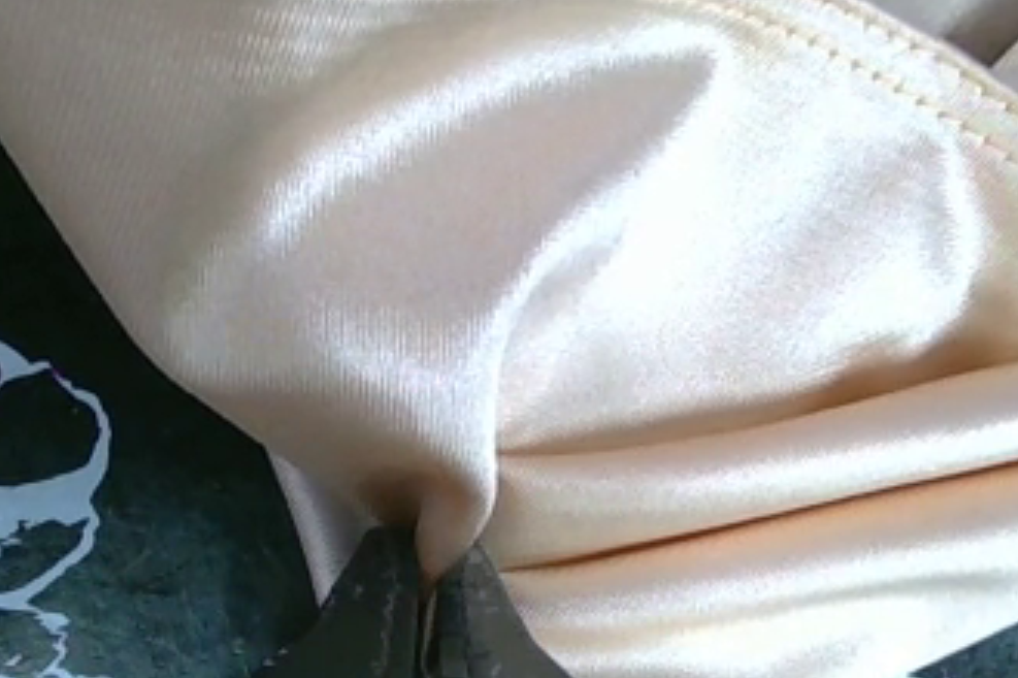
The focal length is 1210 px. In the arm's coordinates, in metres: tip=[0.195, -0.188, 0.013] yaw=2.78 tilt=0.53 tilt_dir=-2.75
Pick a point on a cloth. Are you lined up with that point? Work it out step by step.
Cloth: at (611, 239)
Going straight down, the gripper lands at: (427, 545)
Gap right in the image: about 0.019 m
Gap up in the image: about 0.041 m
Image right, in the arm's axes = (cos(yaw), sin(yaw)) = (cos(2.78), sin(2.78)) = (-0.935, 0.354)
Image up, in the arm's axes = (-sin(yaw), cos(yaw)) = (-0.354, -0.935)
Move = gap right * image right + gap up * image up = 0.019 * (-0.935, 0.354) + 0.041 * (-0.354, -0.935) = (-0.032, -0.032) m
Goal = tip + move = (0.195, -0.188) + (-0.032, -0.032) = (0.163, -0.220) m
Length of the move = sqrt((-0.032)^2 + (-0.032)^2) = 0.045 m
Lined up (within 0.02 m)? 0.045 >= 0.02, so no
